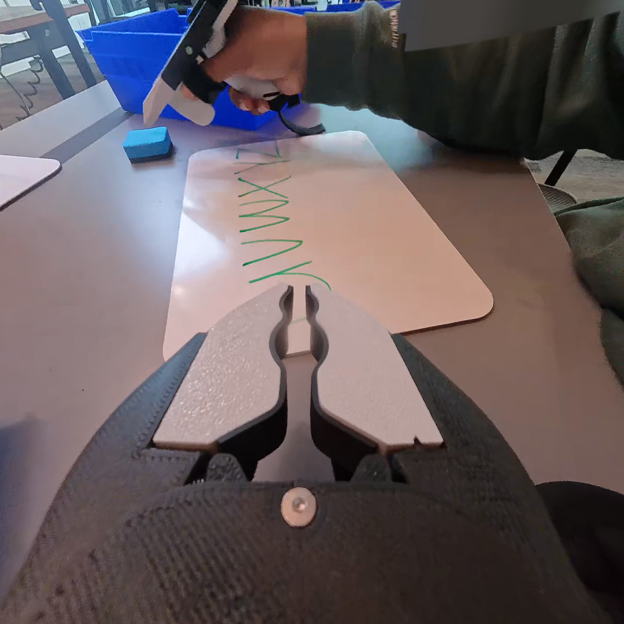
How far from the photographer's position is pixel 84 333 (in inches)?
7.93

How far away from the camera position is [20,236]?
273mm

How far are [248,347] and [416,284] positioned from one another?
0.168 metres

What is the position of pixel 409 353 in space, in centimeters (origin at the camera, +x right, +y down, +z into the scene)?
(2.9, 1.2, 9.0)

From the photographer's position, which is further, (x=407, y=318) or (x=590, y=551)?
(x=407, y=318)

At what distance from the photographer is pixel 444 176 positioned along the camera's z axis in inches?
12.55

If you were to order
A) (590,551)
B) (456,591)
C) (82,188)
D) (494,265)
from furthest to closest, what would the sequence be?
(82,188) → (494,265) → (590,551) → (456,591)

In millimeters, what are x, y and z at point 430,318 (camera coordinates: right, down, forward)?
(80, 4, 204)

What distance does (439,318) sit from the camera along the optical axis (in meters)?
0.204

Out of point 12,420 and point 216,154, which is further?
point 216,154

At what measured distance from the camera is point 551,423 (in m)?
0.162

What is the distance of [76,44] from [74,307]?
2.643 feet

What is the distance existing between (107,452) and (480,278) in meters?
0.244

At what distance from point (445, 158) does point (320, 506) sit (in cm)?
39.1

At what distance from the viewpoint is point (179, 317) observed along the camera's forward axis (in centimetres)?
20.8

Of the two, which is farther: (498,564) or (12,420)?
(12,420)

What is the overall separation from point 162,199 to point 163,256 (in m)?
0.096

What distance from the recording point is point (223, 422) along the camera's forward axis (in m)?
0.068

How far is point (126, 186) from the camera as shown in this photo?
326 millimetres

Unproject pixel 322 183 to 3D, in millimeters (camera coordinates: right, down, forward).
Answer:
(10, -139, 315)

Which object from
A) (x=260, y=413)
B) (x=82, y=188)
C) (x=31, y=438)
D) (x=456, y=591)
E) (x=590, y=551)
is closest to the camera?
(x=456, y=591)

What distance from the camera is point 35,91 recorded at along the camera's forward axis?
2.846 meters

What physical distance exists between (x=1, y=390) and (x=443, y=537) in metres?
0.251
